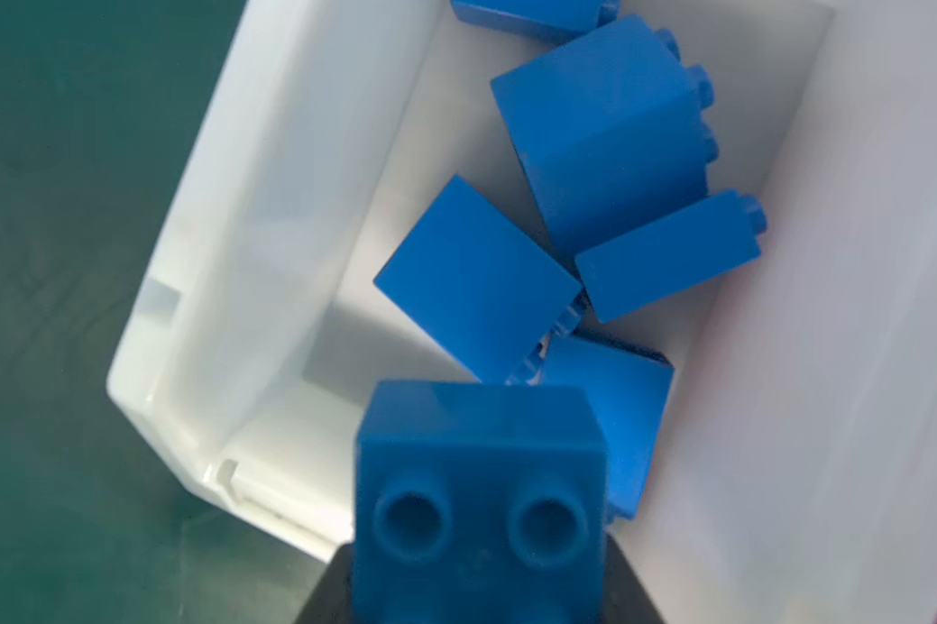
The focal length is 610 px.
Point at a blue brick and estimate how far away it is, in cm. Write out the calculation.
Position in the image: (477, 531)
Opposite edges: (354, 530), (605, 542)
Apparent span = √((605 - 354)² + (542 - 530)²) = 251 px
Physical span ≈ 3.0 cm
Distance = focal length · physical span / apparent span = 610 · 3.0 / 251 = 7.3 cm
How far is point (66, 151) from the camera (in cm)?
18.8
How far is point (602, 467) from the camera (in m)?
0.07
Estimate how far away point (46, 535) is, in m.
0.19
